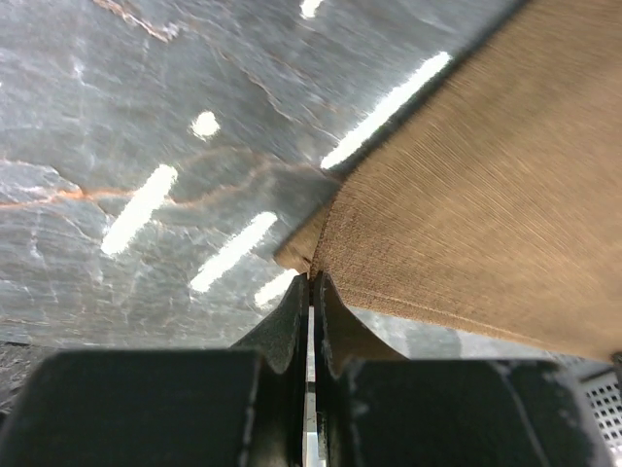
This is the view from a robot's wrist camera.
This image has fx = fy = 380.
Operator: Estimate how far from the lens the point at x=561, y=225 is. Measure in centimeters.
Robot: Around 19 cm
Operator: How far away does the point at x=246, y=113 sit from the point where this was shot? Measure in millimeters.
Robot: Around 117 mm
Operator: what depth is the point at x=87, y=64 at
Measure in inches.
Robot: Around 4 in
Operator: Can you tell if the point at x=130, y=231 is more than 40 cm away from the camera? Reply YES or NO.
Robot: NO
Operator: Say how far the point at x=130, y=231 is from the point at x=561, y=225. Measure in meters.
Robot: Around 0.20 m
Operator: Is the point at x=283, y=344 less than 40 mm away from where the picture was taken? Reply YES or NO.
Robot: NO
